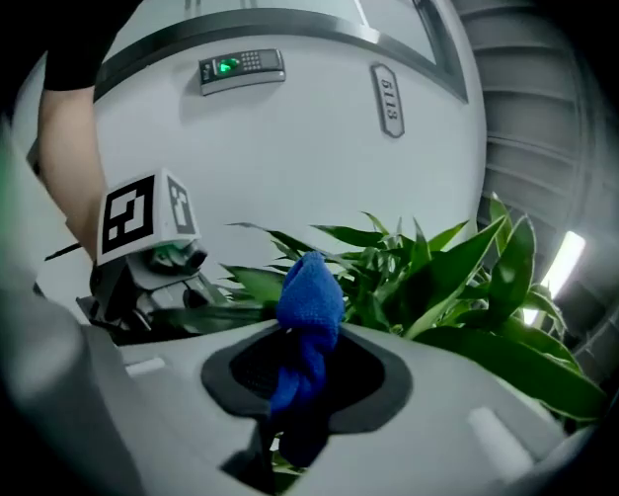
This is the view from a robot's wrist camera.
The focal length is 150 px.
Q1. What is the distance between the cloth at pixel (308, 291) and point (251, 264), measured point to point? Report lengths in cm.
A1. About 35.8 cm.

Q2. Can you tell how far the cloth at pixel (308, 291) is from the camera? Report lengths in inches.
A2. About 3.3 in.

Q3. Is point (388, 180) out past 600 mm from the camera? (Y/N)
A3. N.

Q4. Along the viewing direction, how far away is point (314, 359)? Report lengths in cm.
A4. Around 7.5 cm.

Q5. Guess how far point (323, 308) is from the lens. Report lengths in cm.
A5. About 7.9 cm.

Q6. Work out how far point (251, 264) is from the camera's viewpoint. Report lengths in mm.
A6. Somewhere near 402 mm.

